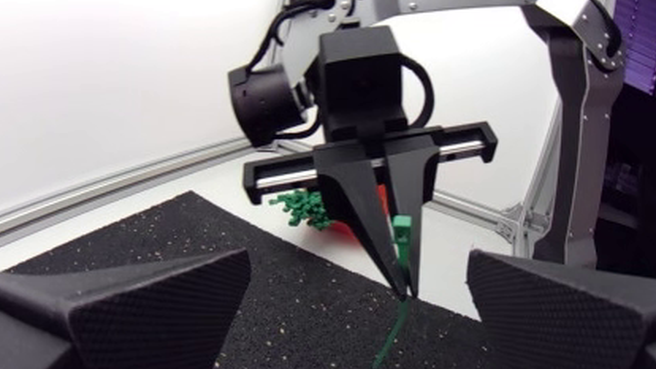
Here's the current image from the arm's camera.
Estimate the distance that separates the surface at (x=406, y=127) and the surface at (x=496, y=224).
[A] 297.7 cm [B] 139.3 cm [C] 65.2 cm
C
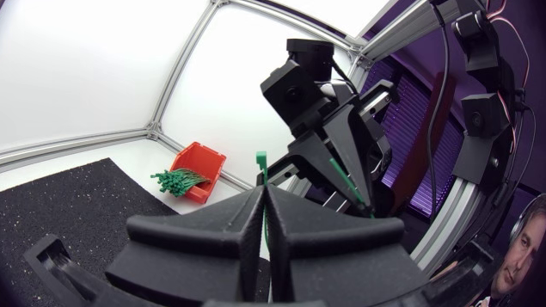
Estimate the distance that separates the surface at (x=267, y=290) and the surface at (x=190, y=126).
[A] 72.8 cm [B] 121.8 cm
A
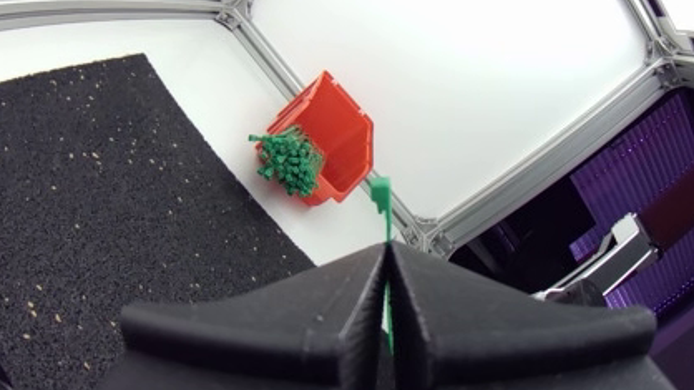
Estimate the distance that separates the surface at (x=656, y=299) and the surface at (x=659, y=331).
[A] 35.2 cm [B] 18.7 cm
A
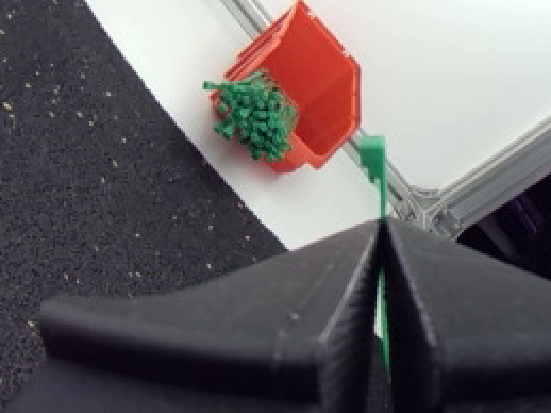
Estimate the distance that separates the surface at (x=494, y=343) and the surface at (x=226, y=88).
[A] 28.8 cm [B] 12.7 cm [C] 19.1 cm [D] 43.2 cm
D
